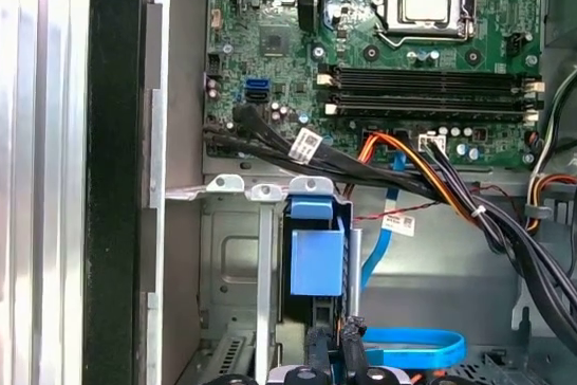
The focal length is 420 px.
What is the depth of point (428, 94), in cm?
30.0
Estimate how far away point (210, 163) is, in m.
0.312
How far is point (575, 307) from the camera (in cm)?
21.6
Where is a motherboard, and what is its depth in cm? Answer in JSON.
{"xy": [353, 29], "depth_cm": 30.4}
